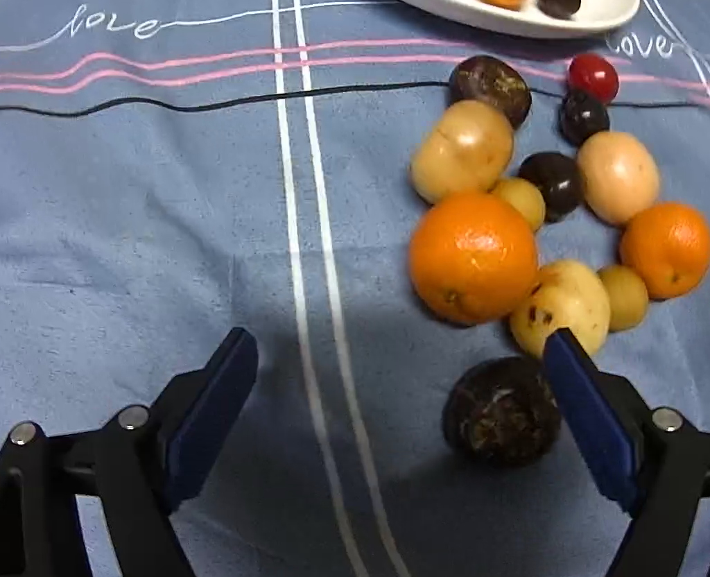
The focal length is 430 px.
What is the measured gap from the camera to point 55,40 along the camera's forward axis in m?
0.188

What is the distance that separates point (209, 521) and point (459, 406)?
9.8 cm

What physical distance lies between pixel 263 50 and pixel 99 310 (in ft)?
0.501

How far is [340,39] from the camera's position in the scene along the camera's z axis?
0.663 feet

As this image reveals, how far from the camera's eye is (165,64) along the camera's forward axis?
7.50 inches

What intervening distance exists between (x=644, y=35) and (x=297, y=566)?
1.269 feet

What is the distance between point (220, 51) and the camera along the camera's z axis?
19.5 centimetres

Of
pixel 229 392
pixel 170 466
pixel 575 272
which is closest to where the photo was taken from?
pixel 170 466

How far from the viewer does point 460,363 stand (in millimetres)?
156

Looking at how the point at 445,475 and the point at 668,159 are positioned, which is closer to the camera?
the point at 445,475

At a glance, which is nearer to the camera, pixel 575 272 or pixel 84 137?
pixel 575 272

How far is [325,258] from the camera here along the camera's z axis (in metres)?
0.168

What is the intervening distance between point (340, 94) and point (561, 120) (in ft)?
0.372

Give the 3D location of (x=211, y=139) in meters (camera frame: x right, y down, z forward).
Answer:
(-0.068, -0.066, 0.180)

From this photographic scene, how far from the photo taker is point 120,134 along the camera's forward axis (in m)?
0.174

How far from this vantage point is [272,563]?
0.126 metres

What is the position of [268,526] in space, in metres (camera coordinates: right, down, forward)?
(-0.032, 0.085, 0.132)
